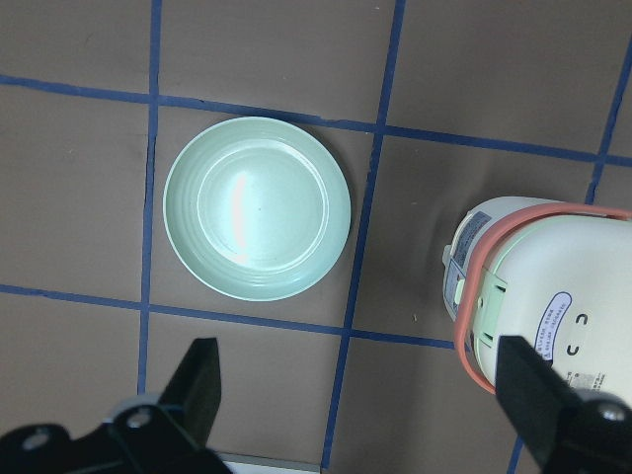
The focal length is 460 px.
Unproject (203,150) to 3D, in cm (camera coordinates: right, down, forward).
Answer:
(-12.6, -9.2, 49.3)

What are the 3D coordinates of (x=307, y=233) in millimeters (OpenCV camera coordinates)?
(-14, -3, 513)

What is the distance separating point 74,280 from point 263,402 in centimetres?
26.4

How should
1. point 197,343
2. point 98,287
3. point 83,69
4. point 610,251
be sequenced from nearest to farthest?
point 197,343 → point 610,251 → point 83,69 → point 98,287

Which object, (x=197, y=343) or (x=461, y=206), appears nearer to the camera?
(x=197, y=343)

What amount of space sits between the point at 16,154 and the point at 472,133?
19.78 inches

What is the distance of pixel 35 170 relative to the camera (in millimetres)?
507

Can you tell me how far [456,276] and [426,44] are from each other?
0.802 ft

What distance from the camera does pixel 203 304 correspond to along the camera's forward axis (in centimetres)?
53.3

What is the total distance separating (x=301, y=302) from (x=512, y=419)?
40.3 centimetres

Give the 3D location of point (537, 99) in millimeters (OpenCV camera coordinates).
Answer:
(232, -147, 488)

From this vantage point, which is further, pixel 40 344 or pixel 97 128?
pixel 40 344

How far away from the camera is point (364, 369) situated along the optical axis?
1.789ft

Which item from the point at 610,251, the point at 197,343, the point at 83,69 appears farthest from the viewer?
the point at 83,69

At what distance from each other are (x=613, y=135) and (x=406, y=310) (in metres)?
0.295

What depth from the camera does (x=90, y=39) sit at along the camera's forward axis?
1.581ft

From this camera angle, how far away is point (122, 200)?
0.512 m

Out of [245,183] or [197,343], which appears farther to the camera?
[245,183]

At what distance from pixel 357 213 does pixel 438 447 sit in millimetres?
309

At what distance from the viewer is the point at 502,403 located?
144 millimetres

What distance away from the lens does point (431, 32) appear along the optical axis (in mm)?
477

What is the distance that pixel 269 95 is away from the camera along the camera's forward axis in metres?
0.490

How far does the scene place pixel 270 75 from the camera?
1.595 feet
